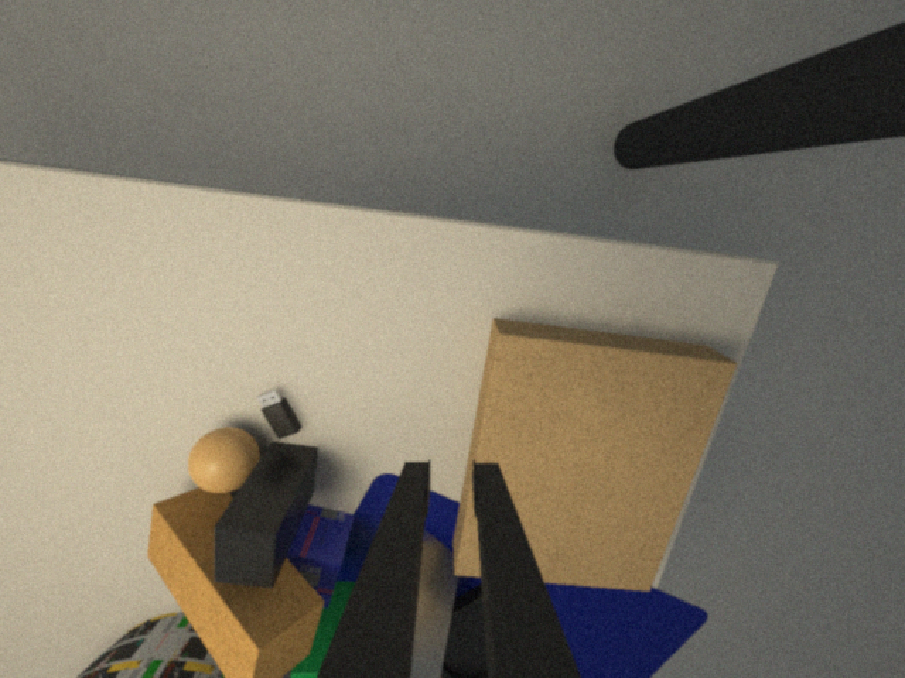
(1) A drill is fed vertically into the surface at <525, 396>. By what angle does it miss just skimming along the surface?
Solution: 90°.
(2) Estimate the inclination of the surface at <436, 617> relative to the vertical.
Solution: 17°.
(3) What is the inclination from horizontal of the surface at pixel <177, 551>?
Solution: 38°.
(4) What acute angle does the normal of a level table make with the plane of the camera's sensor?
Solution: 71°.
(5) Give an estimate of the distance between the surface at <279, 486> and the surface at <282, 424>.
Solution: 0.044 m.
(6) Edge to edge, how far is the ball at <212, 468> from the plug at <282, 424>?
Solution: 0.014 m.
